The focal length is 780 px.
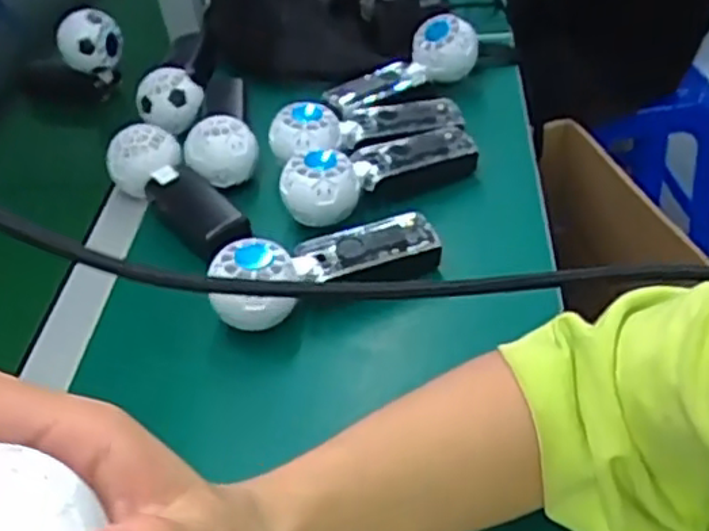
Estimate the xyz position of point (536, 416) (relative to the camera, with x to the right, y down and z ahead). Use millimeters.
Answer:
(87, 72, 372)

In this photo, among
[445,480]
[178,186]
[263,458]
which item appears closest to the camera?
[445,480]

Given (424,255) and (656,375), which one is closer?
(656,375)

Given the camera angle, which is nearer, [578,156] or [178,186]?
[178,186]

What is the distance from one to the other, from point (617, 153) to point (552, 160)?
320 millimetres

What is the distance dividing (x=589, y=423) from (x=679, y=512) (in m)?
0.08

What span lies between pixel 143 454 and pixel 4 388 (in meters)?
0.04

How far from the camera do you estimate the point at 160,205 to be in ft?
2.19

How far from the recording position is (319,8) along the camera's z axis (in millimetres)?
874

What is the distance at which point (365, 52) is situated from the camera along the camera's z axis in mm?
834

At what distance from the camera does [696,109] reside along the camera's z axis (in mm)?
1371

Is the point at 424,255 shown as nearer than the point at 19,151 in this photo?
Yes

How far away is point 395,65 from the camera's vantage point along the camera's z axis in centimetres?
77.9

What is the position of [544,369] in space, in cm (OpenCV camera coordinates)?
(9.3, 5.1, 38.0)

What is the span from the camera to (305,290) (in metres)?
0.23

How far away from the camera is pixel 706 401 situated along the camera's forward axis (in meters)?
0.33

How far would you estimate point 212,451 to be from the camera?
1.852 feet

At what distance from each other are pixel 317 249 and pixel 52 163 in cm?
48.6

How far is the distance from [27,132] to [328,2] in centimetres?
37.5

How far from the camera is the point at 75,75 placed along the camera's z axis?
848 millimetres

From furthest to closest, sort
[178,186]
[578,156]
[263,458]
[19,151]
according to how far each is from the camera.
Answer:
[578,156] > [19,151] > [178,186] > [263,458]

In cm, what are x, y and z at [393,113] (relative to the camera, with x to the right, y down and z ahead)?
(3.7, -14.2, 72.8)

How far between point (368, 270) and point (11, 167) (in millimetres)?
561
